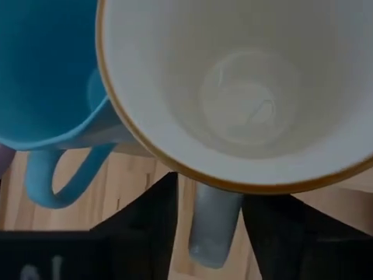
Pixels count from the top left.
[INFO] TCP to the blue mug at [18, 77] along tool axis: 4 centimetres
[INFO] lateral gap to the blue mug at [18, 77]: 10 centimetres left
